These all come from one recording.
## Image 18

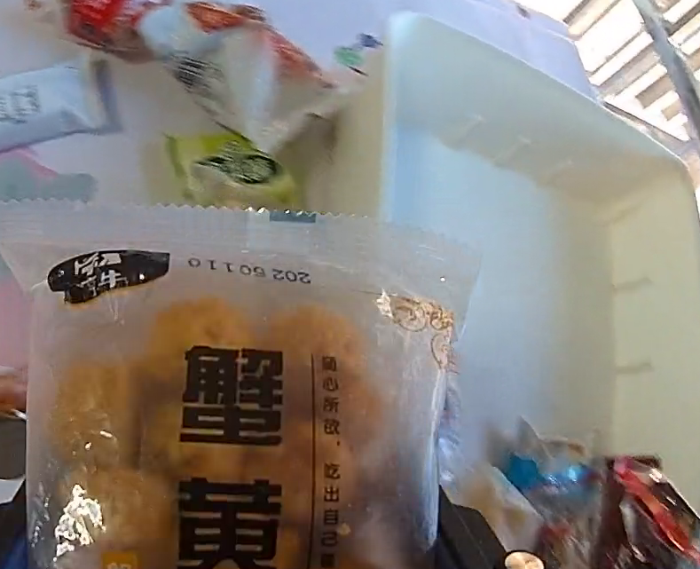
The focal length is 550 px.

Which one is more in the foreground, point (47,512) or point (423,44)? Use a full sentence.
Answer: Of point (47,512) and point (423,44), the lower depth value goes to point (47,512).
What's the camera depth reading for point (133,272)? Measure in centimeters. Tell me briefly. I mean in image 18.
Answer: Along the camera's viewing axis, point (133,272) is 8.8 centimetres out.
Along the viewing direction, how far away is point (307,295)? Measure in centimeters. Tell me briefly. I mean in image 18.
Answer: Looking through the camera, point (307,295) is about 9.6 centimetres away.
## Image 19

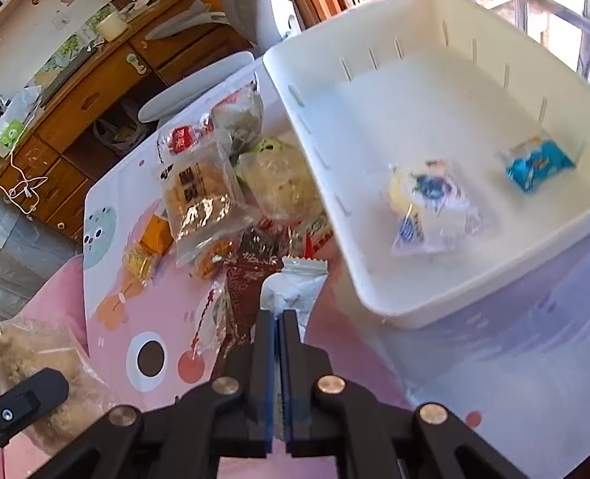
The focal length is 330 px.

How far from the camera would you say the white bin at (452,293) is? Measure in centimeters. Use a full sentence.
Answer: The estimated depth of the white bin at (452,293) from the camera is 15.6 centimetres.
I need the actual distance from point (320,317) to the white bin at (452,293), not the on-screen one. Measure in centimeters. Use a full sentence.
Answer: As the crow flies, point (320,317) to the white bin at (452,293) is 13.3 centimetres.
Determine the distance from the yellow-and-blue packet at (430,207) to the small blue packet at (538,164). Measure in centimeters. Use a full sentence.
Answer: A straight line from the yellow-and-blue packet at (430,207) to the small blue packet at (538,164) would be 11.7 centimetres long.
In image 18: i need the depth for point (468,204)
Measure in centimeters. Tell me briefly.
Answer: The distance between the lens and point (468,204) is 34.4 centimetres.
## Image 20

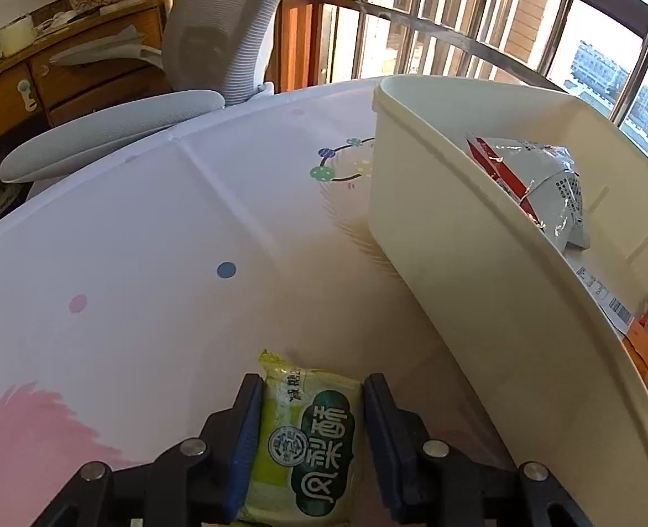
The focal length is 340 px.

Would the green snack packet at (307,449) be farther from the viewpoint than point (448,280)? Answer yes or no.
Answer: No.
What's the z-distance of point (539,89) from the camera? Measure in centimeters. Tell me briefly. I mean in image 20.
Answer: Measured from the camera, point (539,89) is 18.9 centimetres away.
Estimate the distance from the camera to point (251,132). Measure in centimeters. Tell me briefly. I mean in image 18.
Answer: Point (251,132) lies at roughly 25.1 centimetres from the camera.
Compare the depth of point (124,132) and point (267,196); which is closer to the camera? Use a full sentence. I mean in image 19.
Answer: Out of point (124,132) and point (267,196), closest to the camera is point (267,196).
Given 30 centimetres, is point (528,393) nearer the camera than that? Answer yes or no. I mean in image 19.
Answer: Yes.
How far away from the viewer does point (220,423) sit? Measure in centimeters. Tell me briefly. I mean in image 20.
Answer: Point (220,423) lies at roughly 8.6 centimetres from the camera.
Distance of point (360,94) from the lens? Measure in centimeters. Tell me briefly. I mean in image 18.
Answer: Measured from the camera, point (360,94) is 27.7 centimetres away.
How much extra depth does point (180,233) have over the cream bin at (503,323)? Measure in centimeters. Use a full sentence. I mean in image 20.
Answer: The camera's distance to point (180,233) is greater than its distance to the cream bin at (503,323) by 7.9 centimetres.
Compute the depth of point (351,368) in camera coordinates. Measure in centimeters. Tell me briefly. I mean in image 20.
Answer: Point (351,368) lies at roughly 14.8 centimetres from the camera.
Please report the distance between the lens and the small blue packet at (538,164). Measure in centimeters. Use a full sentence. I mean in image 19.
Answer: Along the camera's viewing axis, the small blue packet at (538,164) is 21.7 centimetres out.
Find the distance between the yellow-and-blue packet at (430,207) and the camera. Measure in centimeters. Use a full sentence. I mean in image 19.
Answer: The distance between the camera and the yellow-and-blue packet at (430,207) comes out to 22.0 centimetres.
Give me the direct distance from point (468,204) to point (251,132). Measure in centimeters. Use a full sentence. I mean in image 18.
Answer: A straight line from point (468,204) to point (251,132) would be 15.5 centimetres long.
